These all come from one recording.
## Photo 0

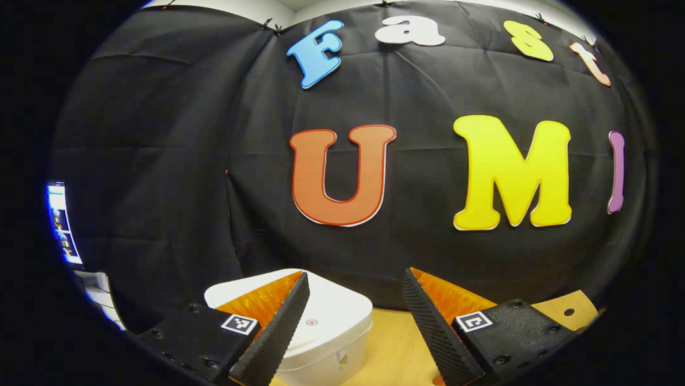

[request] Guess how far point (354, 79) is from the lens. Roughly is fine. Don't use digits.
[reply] fifty-two centimetres
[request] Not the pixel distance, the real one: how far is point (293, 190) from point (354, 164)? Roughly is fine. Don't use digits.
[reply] twenty centimetres
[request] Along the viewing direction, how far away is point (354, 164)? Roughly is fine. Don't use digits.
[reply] fifty-two centimetres
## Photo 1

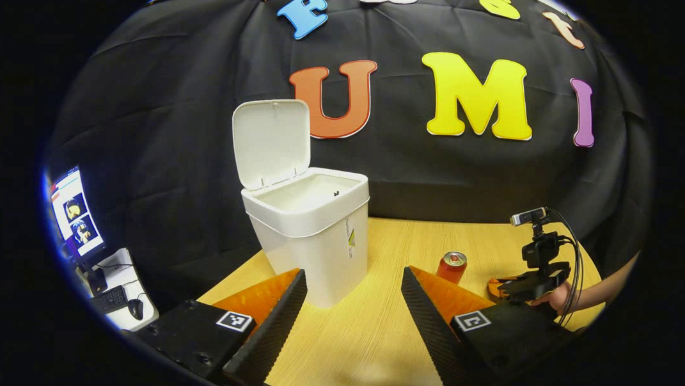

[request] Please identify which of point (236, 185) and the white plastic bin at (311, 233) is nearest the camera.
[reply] the white plastic bin at (311, 233)
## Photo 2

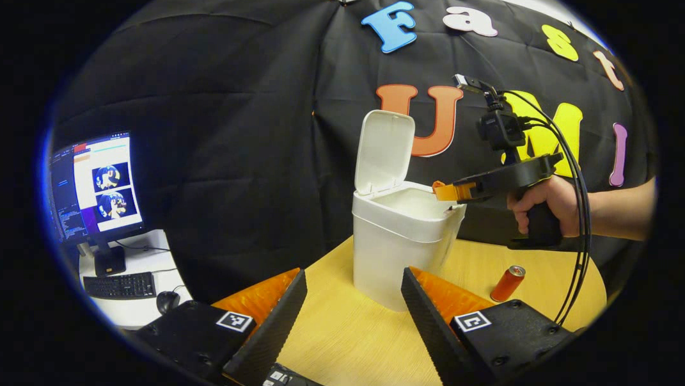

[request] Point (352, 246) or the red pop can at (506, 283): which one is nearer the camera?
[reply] the red pop can at (506, 283)
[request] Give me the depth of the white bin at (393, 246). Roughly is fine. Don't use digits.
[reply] thirty-four centimetres
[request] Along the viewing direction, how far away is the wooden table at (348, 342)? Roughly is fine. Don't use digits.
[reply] thirty centimetres
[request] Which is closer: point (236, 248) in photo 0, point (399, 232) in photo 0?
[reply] point (399, 232) in photo 0
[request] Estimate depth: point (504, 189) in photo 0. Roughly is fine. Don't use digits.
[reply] thirty-six centimetres
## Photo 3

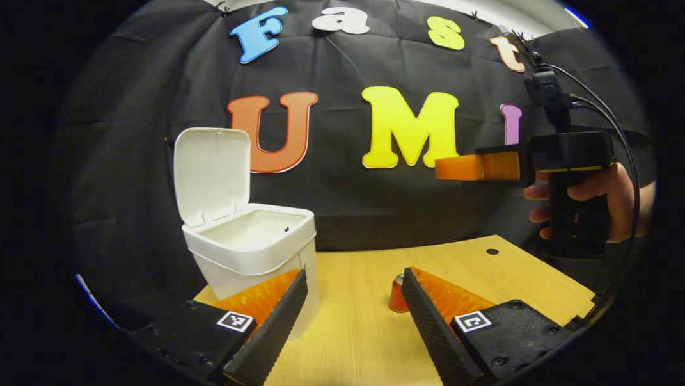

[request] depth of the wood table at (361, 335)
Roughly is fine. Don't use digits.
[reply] thirty-three centimetres
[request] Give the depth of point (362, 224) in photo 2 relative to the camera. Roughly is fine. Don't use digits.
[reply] thirty-eight centimetres
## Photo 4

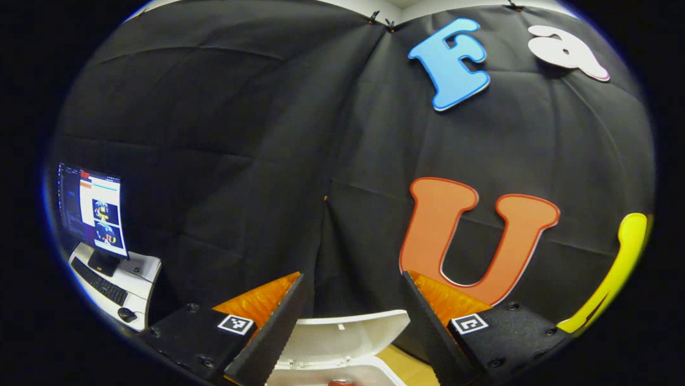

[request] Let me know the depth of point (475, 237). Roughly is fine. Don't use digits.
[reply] thirty-one centimetres
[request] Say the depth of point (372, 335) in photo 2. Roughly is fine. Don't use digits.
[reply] thirty-two centimetres
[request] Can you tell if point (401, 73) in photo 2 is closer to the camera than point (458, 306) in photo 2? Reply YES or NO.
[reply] NO
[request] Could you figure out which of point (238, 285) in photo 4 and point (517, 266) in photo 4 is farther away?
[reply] point (238, 285) in photo 4
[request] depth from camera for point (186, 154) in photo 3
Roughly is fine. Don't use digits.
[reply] twenty-six centimetres
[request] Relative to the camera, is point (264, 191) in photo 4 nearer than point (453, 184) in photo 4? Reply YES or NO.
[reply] NO
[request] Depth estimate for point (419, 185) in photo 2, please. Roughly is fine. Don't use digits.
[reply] forty-eight centimetres
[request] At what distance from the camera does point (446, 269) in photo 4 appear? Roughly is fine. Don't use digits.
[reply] thirty-five centimetres
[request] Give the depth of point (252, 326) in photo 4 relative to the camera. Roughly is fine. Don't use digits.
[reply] six centimetres
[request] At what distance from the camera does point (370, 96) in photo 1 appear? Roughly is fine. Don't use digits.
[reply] fifty-six centimetres
